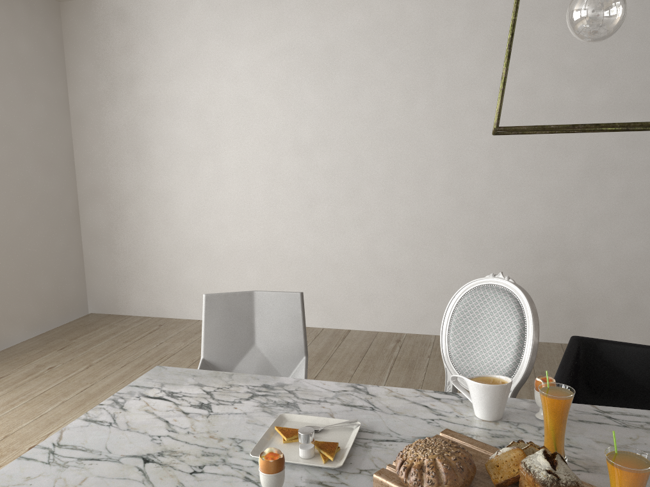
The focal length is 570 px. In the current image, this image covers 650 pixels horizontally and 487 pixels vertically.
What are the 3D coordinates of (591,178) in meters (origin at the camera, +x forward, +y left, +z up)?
(3.41, -1.60, 0.39)

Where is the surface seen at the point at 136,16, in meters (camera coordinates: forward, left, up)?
(4.04, 1.34, 1.62)

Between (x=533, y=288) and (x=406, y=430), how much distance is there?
2519mm

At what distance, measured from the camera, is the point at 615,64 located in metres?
3.28

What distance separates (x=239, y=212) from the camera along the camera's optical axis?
13.3 feet

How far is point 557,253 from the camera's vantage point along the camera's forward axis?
353cm

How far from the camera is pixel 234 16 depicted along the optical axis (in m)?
3.84

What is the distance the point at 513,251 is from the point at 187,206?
2304mm

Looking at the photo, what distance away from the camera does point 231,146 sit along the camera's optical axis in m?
4.00

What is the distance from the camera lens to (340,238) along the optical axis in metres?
3.89

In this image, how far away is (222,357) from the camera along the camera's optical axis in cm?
207

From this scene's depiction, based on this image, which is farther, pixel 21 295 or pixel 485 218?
pixel 21 295

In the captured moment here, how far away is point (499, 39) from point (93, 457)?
3163mm

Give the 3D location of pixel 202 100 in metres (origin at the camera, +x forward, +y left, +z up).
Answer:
(4.00, 0.87, 1.01)

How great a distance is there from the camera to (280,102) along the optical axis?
385 cm

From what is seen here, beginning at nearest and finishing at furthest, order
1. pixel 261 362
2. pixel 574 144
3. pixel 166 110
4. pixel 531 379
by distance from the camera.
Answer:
pixel 261 362
pixel 531 379
pixel 574 144
pixel 166 110

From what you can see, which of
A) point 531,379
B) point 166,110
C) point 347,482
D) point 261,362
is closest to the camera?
point 347,482

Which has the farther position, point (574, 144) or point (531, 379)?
point (574, 144)

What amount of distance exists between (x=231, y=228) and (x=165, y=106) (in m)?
1.00

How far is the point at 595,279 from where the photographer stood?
3494mm

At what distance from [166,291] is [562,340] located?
2829mm

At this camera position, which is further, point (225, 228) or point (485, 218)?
point (225, 228)

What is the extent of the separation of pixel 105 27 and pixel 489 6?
2680mm
